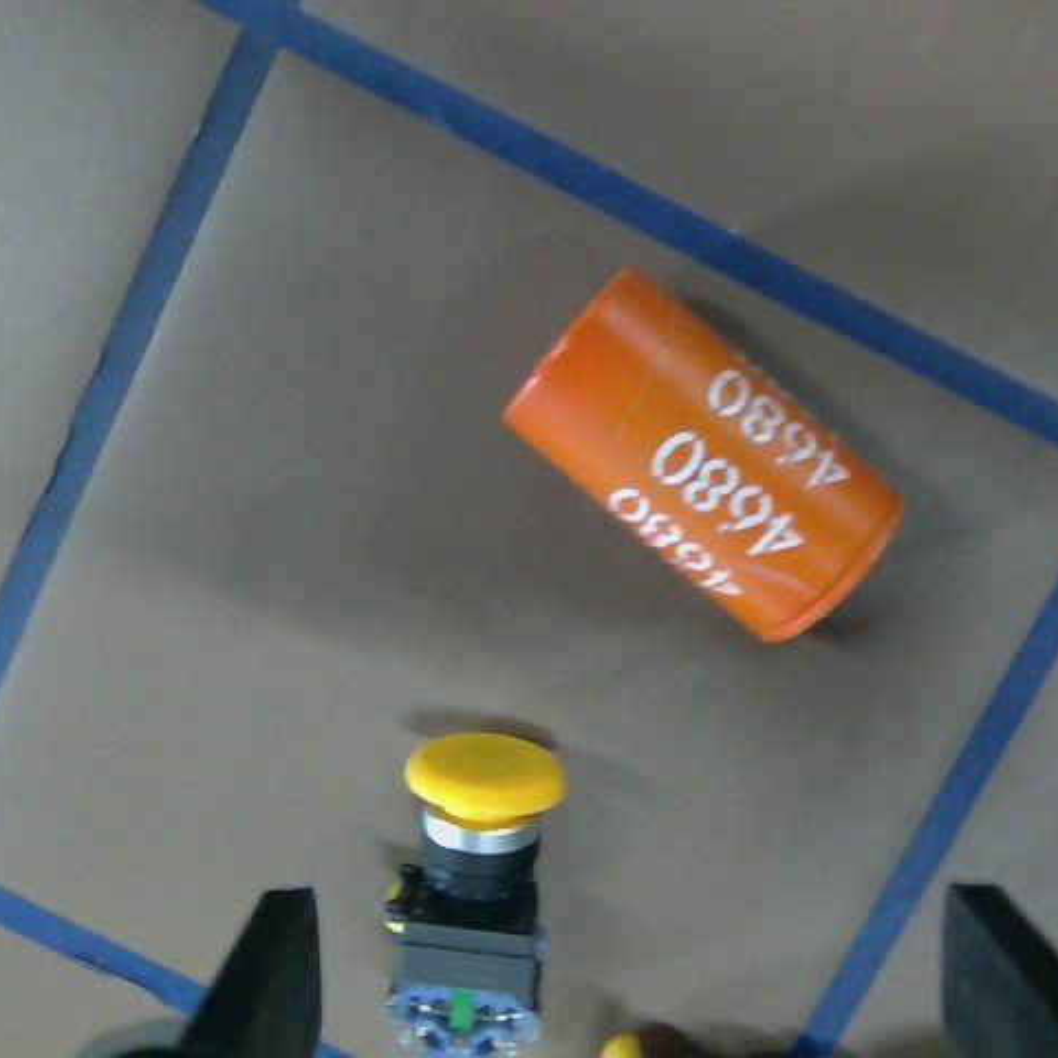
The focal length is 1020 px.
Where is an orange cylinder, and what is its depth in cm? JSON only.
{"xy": [686, 441], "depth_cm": 20.9}
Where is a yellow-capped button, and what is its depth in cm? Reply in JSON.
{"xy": [479, 776], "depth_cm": 23.7}
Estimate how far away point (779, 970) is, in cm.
27.1
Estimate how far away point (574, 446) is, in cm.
21.6
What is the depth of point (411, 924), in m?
0.241
